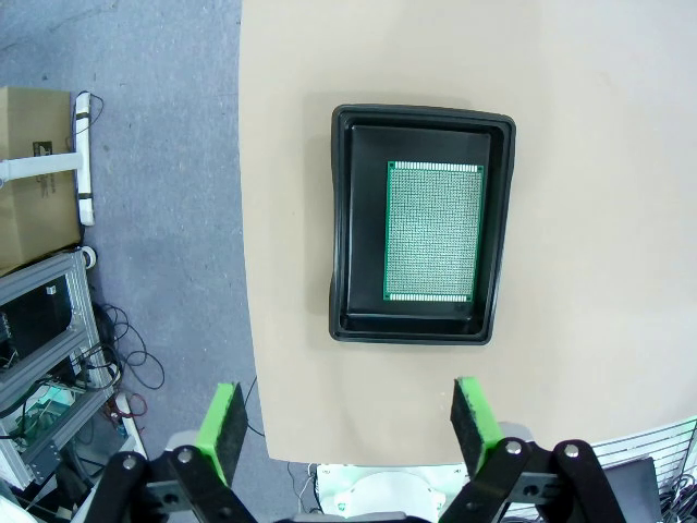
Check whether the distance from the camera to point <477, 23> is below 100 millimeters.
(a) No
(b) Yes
a
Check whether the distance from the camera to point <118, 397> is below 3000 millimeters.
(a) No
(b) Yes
b
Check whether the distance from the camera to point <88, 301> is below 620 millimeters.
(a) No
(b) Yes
a
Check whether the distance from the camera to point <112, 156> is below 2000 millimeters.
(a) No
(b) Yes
b
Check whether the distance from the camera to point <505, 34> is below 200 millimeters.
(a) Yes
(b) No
b
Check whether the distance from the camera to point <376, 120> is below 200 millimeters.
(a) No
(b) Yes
a
